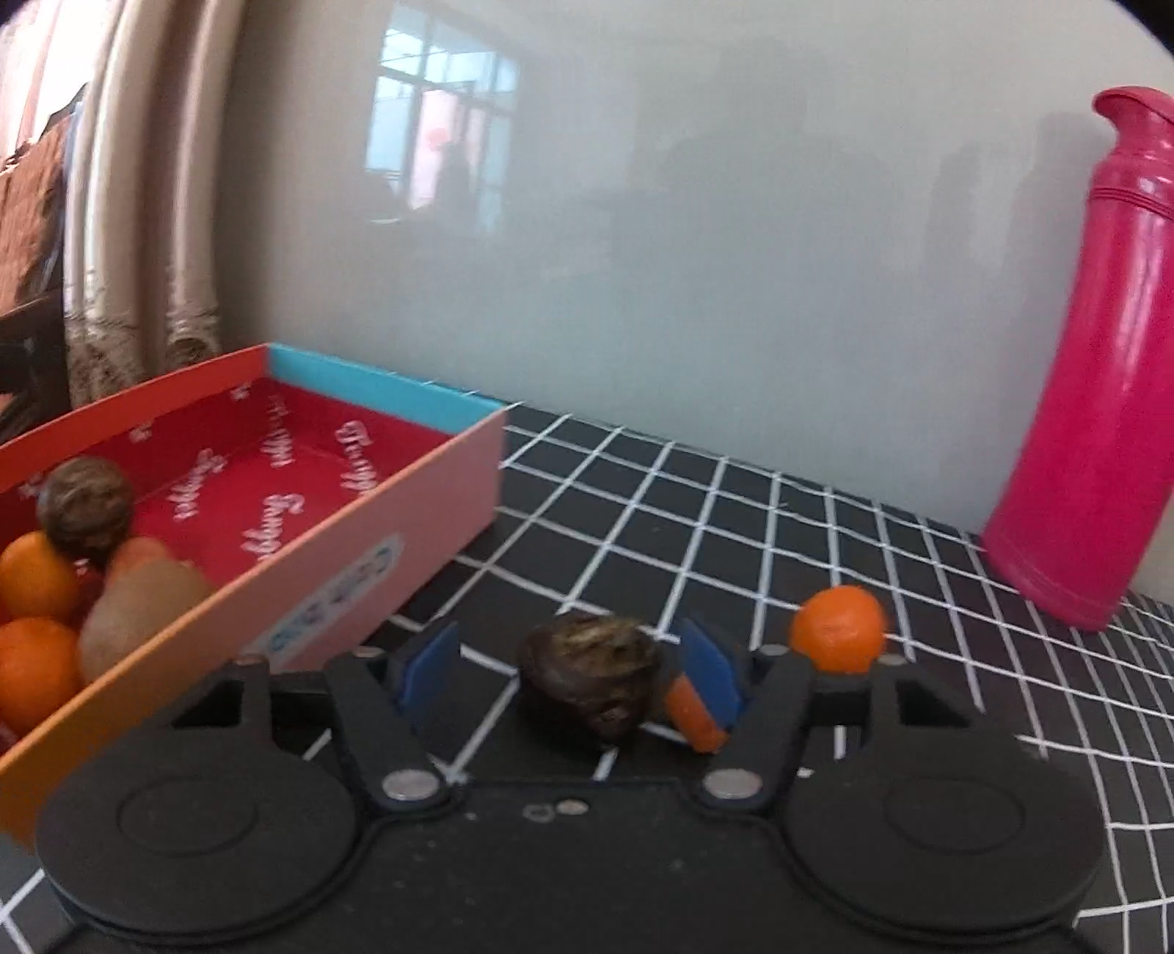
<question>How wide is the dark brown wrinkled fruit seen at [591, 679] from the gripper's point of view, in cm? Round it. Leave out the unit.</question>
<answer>5</answer>
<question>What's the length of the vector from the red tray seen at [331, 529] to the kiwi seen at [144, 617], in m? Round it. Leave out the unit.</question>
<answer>0.06</answer>
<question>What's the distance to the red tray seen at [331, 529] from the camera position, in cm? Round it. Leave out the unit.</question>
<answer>14</answer>
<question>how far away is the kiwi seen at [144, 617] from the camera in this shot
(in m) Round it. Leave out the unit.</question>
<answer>0.11</answer>
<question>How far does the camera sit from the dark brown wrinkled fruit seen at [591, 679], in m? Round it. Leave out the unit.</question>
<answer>0.16</answer>
